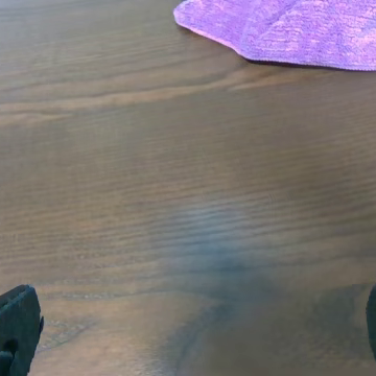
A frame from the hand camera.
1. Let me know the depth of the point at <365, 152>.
24.0cm
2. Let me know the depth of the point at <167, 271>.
21.0cm
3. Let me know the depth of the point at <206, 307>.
19.4cm
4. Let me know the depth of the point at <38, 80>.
33.7cm
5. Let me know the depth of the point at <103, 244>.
22.5cm
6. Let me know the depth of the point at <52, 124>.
29.8cm
